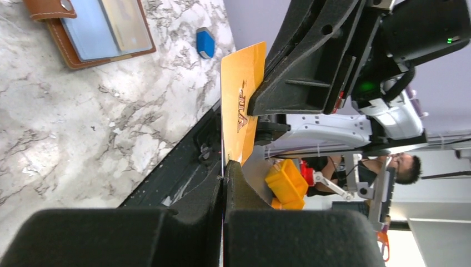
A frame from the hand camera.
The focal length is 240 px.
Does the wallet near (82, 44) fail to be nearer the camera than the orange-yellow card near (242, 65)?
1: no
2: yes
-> 2
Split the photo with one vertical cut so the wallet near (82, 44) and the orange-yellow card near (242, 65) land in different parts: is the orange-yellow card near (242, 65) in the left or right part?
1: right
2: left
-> 1
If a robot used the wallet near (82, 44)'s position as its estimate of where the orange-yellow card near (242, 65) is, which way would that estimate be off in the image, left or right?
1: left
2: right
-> 1
